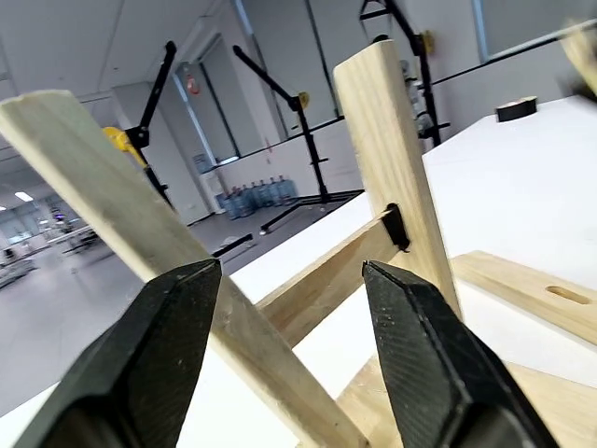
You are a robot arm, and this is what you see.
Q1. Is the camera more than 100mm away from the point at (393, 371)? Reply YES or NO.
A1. NO

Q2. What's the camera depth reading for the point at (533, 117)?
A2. about 904mm

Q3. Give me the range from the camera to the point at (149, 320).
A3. about 61mm

